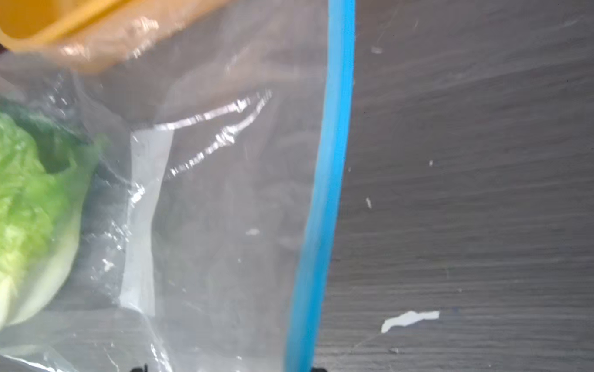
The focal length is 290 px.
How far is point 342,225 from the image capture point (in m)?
0.196

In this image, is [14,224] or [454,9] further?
[454,9]

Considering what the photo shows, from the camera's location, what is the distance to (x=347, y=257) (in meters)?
0.193

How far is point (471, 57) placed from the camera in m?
0.199

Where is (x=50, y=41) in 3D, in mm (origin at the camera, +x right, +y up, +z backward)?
(-164, 91, -174)

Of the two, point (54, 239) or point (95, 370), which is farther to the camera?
point (95, 370)

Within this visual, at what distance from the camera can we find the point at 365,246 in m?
0.191

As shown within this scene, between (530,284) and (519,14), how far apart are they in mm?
137

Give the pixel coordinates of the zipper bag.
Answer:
(231,179)

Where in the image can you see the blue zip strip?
(326,179)

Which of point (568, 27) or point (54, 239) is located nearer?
point (54, 239)

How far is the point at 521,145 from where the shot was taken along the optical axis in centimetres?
18.8

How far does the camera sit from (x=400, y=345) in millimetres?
179

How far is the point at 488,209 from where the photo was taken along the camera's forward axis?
0.605ft

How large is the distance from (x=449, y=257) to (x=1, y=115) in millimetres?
282

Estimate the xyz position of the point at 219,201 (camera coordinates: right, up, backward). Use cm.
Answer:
(-5.6, -1.1, -20.1)

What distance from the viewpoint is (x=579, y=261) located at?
0.175 metres

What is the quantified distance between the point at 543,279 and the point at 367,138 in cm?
11.2

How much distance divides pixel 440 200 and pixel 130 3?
0.219 meters
